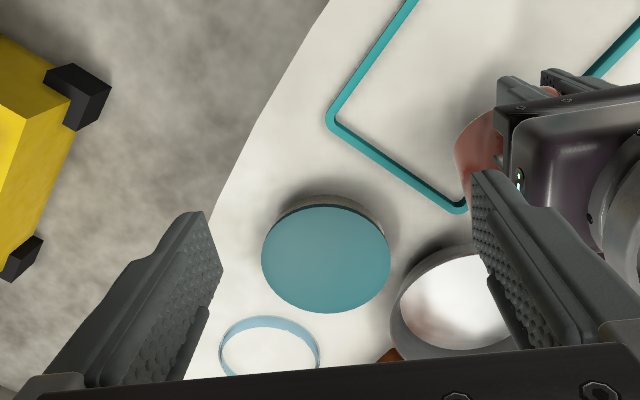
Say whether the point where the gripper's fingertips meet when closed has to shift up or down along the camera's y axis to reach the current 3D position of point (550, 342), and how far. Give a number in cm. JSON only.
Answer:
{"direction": "down", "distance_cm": 2.1}

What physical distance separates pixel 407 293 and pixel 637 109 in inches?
11.58

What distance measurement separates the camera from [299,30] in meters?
1.129

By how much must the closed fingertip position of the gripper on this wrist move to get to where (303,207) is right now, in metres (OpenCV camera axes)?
(-0.020, -0.003, 0.192)

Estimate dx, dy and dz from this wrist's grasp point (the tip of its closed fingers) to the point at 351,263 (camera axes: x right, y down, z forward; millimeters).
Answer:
(21, 46, 208)

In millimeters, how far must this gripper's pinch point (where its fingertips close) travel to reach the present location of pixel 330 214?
188

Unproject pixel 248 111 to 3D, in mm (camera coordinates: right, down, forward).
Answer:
(-213, -263, 1238)

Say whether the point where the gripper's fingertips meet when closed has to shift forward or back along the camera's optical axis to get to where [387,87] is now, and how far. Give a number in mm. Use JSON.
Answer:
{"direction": "forward", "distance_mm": 167}

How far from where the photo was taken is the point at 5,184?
1054 mm

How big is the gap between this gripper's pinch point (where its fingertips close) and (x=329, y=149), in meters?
0.199

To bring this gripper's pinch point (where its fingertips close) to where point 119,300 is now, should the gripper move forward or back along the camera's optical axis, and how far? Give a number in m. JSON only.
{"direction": "back", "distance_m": 0.044}

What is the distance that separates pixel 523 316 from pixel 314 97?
9.98 inches

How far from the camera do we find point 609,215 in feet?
0.413

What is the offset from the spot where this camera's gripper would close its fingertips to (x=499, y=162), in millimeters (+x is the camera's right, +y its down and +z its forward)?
(72, -26, 28)

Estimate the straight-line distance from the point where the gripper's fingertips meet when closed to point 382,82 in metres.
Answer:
0.197

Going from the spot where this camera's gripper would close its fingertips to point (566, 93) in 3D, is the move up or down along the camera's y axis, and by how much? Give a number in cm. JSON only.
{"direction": "up", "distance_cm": 6.6}

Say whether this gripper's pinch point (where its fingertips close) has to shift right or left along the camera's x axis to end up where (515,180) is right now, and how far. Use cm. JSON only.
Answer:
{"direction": "right", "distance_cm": 6.9}

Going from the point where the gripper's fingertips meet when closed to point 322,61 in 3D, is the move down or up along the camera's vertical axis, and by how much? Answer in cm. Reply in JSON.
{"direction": "up", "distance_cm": 11.3}

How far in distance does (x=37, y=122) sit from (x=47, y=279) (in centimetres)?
80.6

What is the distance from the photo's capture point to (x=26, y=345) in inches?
68.23
